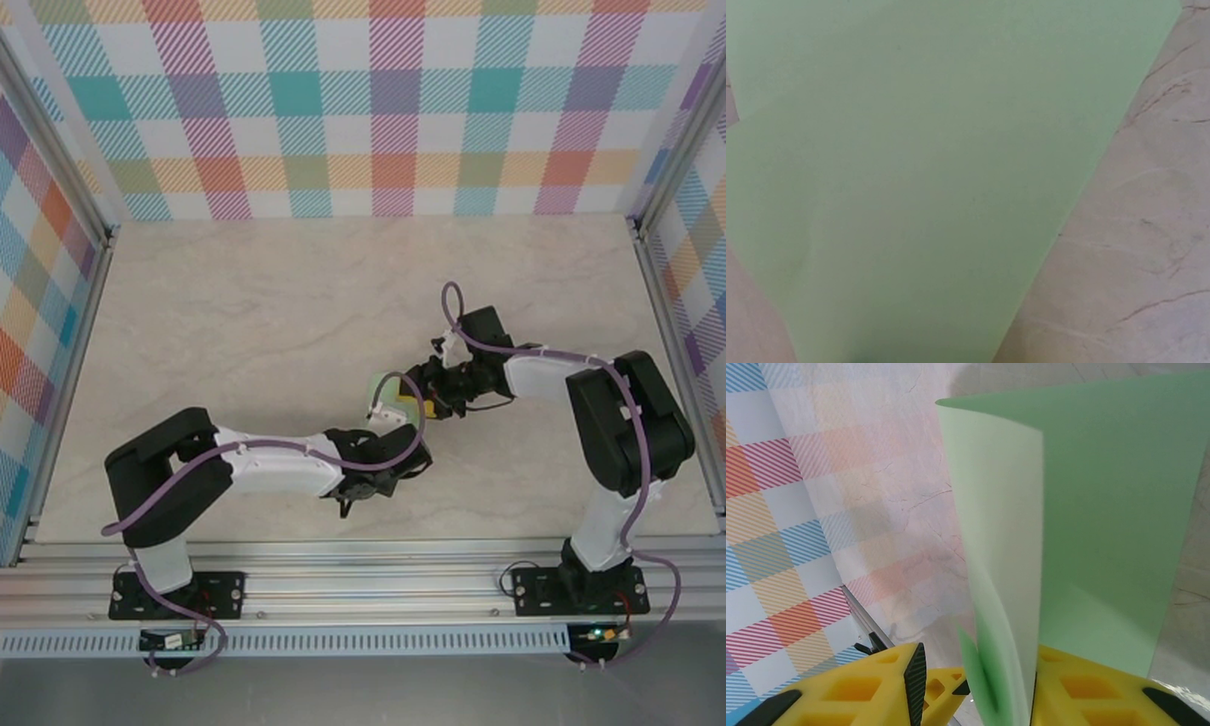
Quick one: depth of point (x=1128, y=117) (cm)? Digits only.
10.5

How far would I have to move to get from the sheet located at (x=936, y=162) to point (x=918, y=198) in a straight line (cm)? Digits only.
0.9

Estimate the camera's range to the sheet located at (x=936, y=162). Answer in cm. Digits only.
10.1

Give the depth of point (x=1157, y=333) relative to the camera. Answer in cm. Digits only.
9.8

For this image, is point (x=775, y=261) less than 4 cm away from the camera?
no

does the camera sit more than 7 cm from point (x=918, y=198)
yes

How far from the camera would you say point (x=961, y=130) is (cm)? Digits only.
10.2

